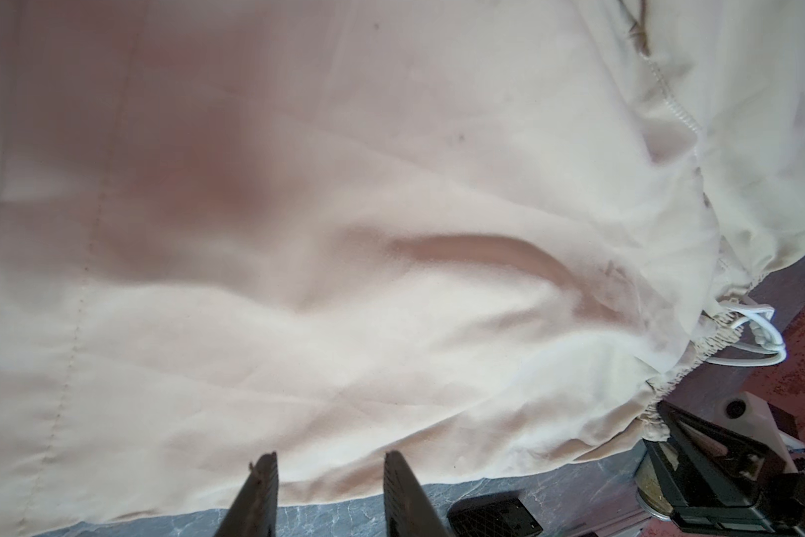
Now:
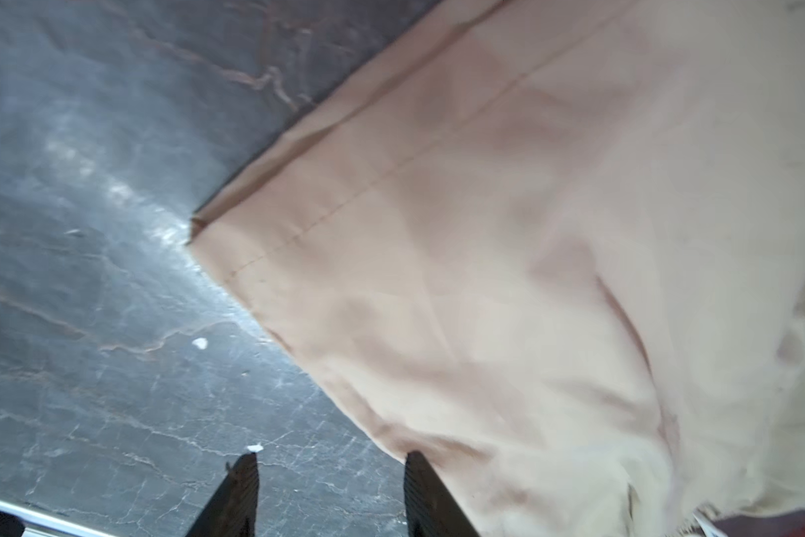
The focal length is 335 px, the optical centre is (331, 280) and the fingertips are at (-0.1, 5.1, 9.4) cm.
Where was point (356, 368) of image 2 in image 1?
[226, 481]
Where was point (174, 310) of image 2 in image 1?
out of view
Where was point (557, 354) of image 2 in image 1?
[417, 325]
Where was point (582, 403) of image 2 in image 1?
[482, 342]
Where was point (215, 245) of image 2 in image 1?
out of view
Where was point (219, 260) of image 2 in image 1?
out of view
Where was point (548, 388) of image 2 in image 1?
[441, 352]
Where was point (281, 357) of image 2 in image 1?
[155, 519]
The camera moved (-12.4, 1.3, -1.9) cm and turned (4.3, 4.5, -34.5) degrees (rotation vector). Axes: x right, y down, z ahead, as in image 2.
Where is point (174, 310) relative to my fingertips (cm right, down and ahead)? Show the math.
Same point in image 1: out of view, so can't triangulate
Depth by eye ≈ 14.7 cm
Right of the camera = (x − centre x) × depth / focal length = (174 − 331) × 14.7 / 335 = -6.9 cm
Down from the camera = (y − centre y) × depth / focal length = (310 − 280) × 14.7 / 335 = 1.3 cm
Offset = (right, down, depth) − fingertips = (-6.9, 1.3, 14.7) − (-0.1, 5.1, 9.4) = (-6.8, -3.8, 5.3) cm
Would closing now pinch that exact spot? no
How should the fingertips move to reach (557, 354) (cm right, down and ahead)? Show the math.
Same point in image 1: (417, 325)
Lens distortion: small
With the camera's turn undone = (417, 325) rotated by (-4.3, -4.5, 34.5) degrees = (344, 382)
Parallax in x = 344 − 557 = -213 px
Pixels from centre = 344 − 331 = 13 px
Depth = (focal length × move right − pixels from centre × move ahead) / parallax = (335 × (-12.4) − 13 × (-1.9)) / (-213) = (-4154 − (-24.7)) / (-213) = -4129.3 / (-213) = 19.4 cm
Right of the camera ≈ 13.2 cm
Down from the camera ≈ 4.0 cm
Offset = (right, down, depth) − fingertips = (13.2, 4.0, 19.4) − (-0.1, 5.1, 9.4) = (13.3, -1.1, 10.0) cm
Would closing now pinch that exact spot? no
